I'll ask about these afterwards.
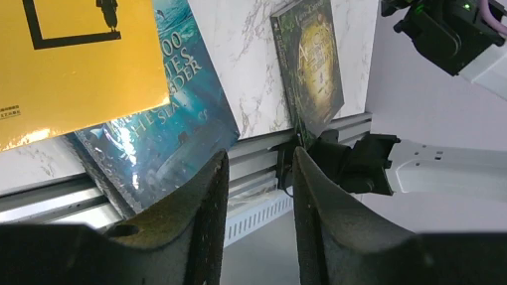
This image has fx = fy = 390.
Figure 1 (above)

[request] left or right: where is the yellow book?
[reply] left
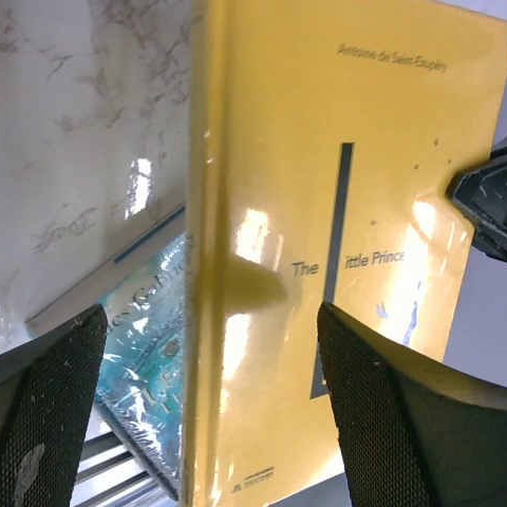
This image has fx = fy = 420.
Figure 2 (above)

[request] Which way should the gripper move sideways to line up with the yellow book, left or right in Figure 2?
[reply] right
